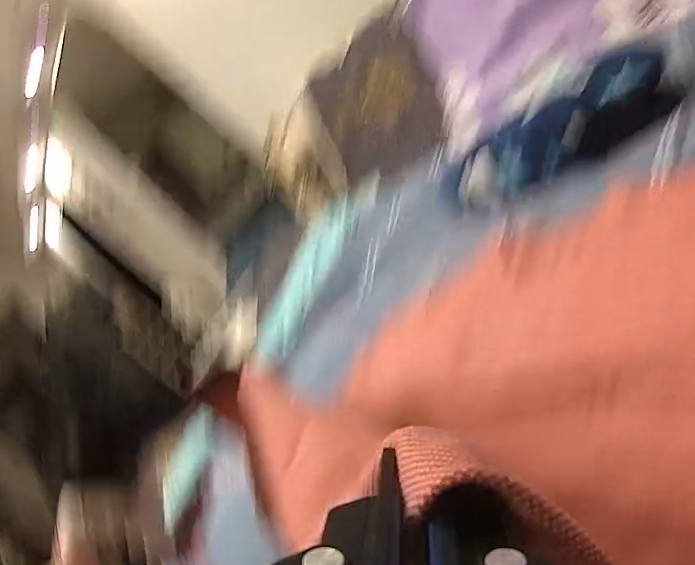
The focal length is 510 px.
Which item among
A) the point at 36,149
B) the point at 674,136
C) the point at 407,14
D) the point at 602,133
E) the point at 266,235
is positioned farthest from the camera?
the point at 36,149

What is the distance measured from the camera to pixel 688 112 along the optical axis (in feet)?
1.229

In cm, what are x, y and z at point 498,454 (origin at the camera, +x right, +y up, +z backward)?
(9.0, -10.3, -28.1)

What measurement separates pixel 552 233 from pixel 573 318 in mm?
123

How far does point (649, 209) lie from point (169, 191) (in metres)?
3.519

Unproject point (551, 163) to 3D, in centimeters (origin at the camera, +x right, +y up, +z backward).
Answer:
(21.6, 13.3, -50.3)

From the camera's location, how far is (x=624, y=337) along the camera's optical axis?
269 millimetres

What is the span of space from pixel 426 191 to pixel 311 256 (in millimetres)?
268

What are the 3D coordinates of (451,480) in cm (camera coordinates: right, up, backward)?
(2.1, -4.0, -9.6)

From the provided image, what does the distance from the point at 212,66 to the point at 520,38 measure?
1.284m

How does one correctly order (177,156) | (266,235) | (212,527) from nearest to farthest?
(212,527)
(266,235)
(177,156)

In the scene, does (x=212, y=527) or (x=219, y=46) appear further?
(x=219, y=46)

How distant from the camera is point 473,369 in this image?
1.198ft

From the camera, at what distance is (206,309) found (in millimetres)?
3417

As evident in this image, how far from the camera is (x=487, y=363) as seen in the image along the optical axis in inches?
14.10

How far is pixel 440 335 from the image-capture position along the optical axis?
437mm

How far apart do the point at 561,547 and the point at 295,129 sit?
1.612 meters

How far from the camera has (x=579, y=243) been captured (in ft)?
1.239

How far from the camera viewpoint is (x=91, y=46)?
2451 millimetres

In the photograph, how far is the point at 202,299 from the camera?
340.5 cm

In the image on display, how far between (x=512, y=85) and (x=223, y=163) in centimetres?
281.5

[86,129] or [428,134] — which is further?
[86,129]

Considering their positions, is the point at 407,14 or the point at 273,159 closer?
the point at 407,14
